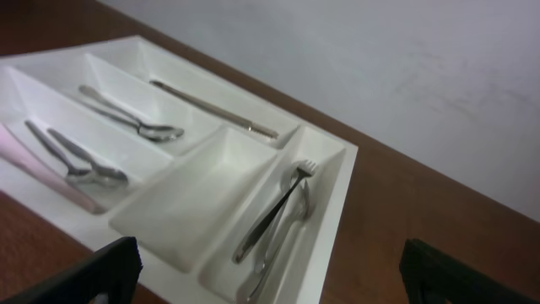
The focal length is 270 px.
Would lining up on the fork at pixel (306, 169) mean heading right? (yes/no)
Yes

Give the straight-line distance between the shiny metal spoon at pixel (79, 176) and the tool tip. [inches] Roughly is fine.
11in away.

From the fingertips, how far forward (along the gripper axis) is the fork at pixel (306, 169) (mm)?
Around 276mm to go.

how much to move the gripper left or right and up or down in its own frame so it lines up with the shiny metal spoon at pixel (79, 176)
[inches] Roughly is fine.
Move 8in left and 3in down.

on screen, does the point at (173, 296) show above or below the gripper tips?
The point at (173, 296) appears below the gripper tips in the photo.

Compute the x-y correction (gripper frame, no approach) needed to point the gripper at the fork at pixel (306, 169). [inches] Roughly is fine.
Move 2in right and 5in down.

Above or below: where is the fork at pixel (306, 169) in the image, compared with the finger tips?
In the image, the fork at pixel (306, 169) is above the finger tips.

